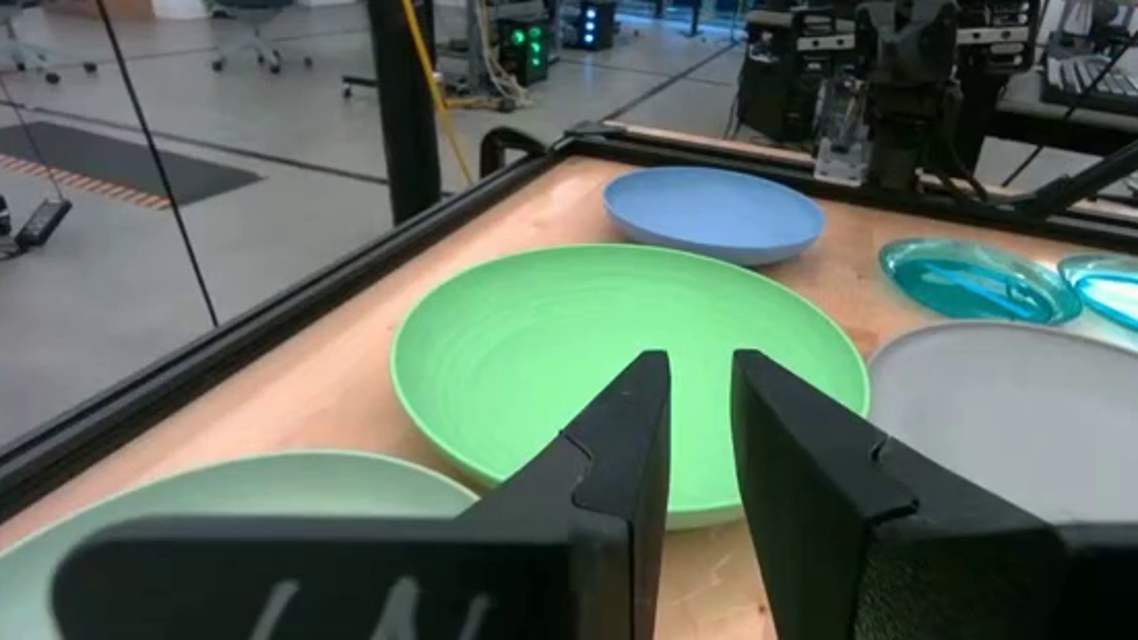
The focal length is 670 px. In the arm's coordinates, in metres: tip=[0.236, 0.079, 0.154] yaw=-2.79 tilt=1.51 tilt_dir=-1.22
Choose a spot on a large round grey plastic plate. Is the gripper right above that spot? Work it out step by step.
Large round grey plastic plate: pixel (1099, 436)
Spot straight below the gripper: below the picture
Offset right in the picture ≈ 0.266 m
Offset up in the picture ≈ 0.220 m
Picture right, in the arm's axes = (cos(yaw), sin(yaw)) = (cos(-2.79), sin(-2.79)) = (-0.939, -0.344)
Picture up, in the arm's axes = (-sin(yaw), cos(yaw)) = (0.344, -0.939)
Move = offset right × picture right + offset up × picture up = 0.266 × (-0.939, -0.344) + 0.220 × (0.344, -0.939) = (-0.174, -0.298) m
Goal = tip + move = (0.236, 0.079) + (-0.174, -0.298) = (0.062, -0.219) m
Distance to move = √((-0.174)² + (-0.298)²) = 0.345 m
Lined up (within 0.02 m)? 0.345 ≥ 0.02, so no
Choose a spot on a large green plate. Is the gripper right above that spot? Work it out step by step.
Large green plate: pixel (531, 329)
Spot straight below the gripper: below the picture
Offset right in the picture ≈ -0.066 m
Offset up in the picture ≈ 0.266 m
Picture right, in the arm's axes = (cos(yaw), sin(yaw)) = (cos(-2.79), sin(-2.79)) = (-0.939, -0.344)
Picture up, in the arm's axes = (-sin(yaw), cos(yaw)) = (0.344, -0.939)
Move = offset right × picture right + offset up × picture up = -0.066 × (-0.939, -0.344) + 0.266 × (0.344, -0.939) = (0.153, -0.227) m
Goal = tip + move = (0.236, 0.079) + (0.153, -0.227) = (0.389, -0.148) m
Distance to move = √(0.153² + (-0.227)²) = 0.274 m
Lined up (within 0.02 m)? 0.274 ≥ 0.02, so no
